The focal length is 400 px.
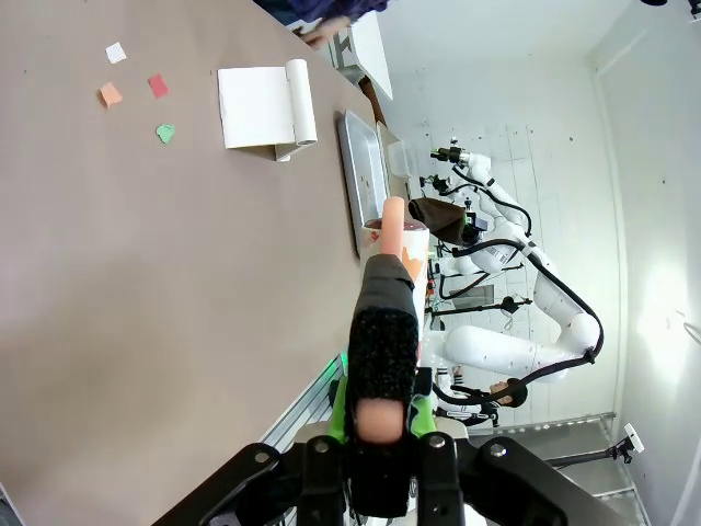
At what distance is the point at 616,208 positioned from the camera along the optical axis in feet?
10.997

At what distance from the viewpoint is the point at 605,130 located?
128.91 inches

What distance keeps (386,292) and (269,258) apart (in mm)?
414

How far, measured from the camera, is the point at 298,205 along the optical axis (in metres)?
0.610

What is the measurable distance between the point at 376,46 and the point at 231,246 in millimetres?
1452

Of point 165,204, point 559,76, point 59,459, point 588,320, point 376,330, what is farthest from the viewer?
point 559,76

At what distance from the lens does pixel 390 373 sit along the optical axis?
0.339 ft

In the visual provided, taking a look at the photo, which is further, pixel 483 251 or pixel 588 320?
pixel 483 251

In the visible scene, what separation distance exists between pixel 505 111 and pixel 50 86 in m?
4.074

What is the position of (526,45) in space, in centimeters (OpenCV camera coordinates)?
(170.9, -217.6, 318.9)

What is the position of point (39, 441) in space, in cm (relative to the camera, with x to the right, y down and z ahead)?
(-19.8, 11.0, 18.0)

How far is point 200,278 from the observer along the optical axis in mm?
373

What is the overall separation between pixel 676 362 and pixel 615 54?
111.93 inches

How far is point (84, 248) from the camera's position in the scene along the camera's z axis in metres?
0.243

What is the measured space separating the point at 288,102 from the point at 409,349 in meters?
0.426

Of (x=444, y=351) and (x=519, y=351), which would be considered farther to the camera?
(x=444, y=351)

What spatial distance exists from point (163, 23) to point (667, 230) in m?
3.612

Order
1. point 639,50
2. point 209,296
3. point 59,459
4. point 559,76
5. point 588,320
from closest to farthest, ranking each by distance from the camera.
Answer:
point 59,459 → point 209,296 → point 588,320 → point 639,50 → point 559,76

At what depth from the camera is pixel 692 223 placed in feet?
7.208

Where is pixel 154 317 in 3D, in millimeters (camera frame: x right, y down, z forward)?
(-165, 41, 306)

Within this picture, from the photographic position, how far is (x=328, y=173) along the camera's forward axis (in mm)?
757

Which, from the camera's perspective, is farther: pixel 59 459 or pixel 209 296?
pixel 209 296

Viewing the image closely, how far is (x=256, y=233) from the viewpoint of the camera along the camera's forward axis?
0.485 meters
